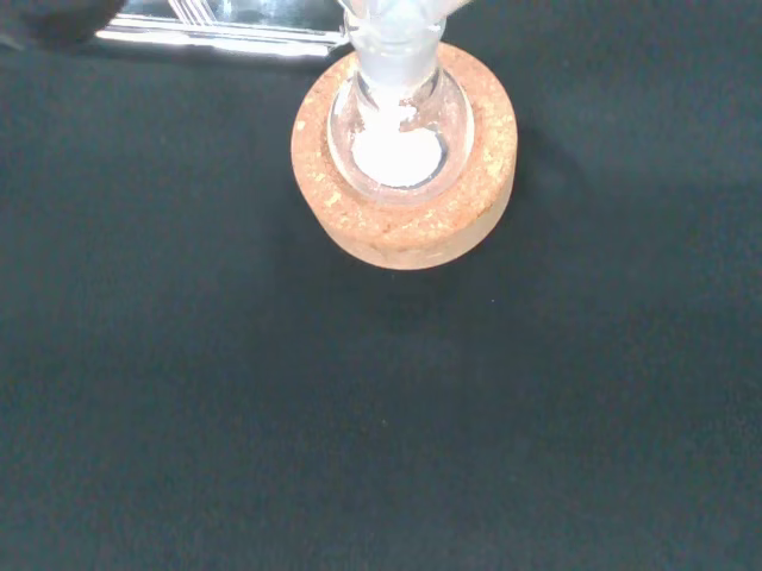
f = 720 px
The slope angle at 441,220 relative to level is 3 deg.
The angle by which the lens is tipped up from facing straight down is 17 deg.
